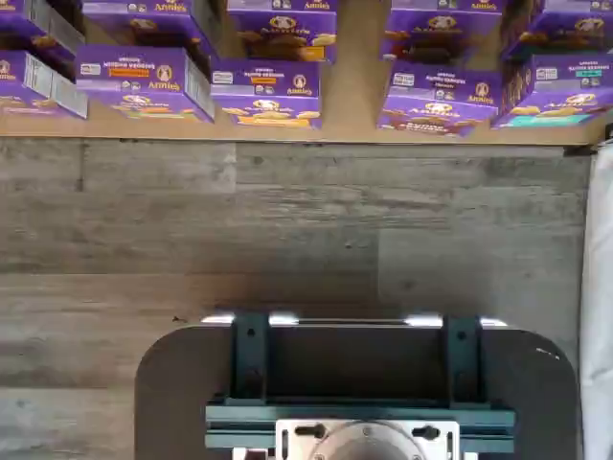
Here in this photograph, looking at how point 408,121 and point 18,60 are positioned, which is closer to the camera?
point 18,60

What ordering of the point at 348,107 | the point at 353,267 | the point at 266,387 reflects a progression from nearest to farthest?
the point at 266,387
the point at 348,107
the point at 353,267

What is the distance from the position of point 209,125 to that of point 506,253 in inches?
21.27

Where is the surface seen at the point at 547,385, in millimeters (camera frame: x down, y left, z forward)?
(157, -251, 629)

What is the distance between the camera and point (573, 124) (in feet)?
2.951

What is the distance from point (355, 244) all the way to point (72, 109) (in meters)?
0.497

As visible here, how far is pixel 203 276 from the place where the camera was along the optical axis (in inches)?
39.50

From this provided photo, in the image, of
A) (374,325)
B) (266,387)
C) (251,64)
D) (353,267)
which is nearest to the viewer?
(266,387)

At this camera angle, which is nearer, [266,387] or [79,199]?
[266,387]

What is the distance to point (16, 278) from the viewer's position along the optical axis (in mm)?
1013

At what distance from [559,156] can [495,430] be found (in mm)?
552

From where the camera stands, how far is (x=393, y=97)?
0.731 meters

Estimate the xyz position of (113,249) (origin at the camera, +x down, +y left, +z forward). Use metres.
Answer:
(0.016, 0.350, 1.007)

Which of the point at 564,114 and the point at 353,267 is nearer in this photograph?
the point at 564,114

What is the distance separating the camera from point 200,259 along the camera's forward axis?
1.003 meters

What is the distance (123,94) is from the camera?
0.750 metres

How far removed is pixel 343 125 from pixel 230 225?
262 mm

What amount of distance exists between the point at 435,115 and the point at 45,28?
0.547 m

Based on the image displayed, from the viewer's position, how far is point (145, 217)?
1005 millimetres

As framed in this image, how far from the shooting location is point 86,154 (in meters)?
1.008

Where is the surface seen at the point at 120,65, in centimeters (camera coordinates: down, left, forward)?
(-22.0, 24.5, 73.2)

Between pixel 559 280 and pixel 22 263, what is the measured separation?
925mm

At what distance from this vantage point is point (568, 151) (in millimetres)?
981
